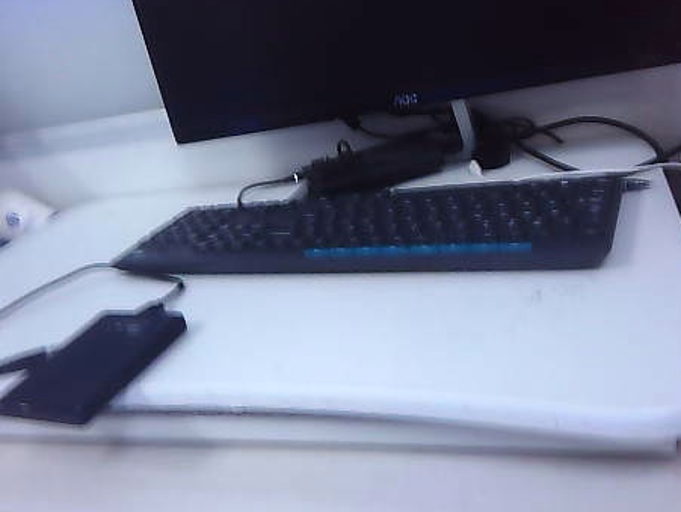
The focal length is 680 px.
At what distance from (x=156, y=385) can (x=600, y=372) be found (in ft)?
0.899

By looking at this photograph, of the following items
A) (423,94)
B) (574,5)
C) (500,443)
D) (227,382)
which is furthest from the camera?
(423,94)

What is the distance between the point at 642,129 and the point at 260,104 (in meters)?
0.392

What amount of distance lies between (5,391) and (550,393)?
353 mm

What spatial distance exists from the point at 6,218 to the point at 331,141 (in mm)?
464

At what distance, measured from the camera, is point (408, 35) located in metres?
0.648

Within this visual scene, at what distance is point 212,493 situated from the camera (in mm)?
431

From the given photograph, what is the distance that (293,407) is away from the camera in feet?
1.353

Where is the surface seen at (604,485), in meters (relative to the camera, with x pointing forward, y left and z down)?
(0.372, -0.142, 0.123)

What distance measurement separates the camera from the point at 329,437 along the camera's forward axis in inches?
17.10

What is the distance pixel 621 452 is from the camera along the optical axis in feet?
1.282

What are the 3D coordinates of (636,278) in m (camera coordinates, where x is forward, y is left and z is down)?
(0.445, -0.189, 0.015)

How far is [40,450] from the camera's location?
1.680 feet

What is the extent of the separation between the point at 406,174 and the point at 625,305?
35.0 cm

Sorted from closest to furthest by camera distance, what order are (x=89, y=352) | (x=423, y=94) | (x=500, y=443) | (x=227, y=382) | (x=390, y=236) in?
(x=500, y=443)
(x=227, y=382)
(x=89, y=352)
(x=390, y=236)
(x=423, y=94)

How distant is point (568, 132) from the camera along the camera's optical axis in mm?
730

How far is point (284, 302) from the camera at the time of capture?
525 mm

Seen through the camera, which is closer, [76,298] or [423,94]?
[76,298]

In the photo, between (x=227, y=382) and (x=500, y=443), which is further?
(x=227, y=382)

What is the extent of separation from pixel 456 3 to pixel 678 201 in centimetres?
25.6

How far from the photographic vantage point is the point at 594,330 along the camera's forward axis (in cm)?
40.3

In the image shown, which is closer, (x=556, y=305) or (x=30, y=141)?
(x=556, y=305)

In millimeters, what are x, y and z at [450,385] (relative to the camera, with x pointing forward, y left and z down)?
(383, -61, 72)
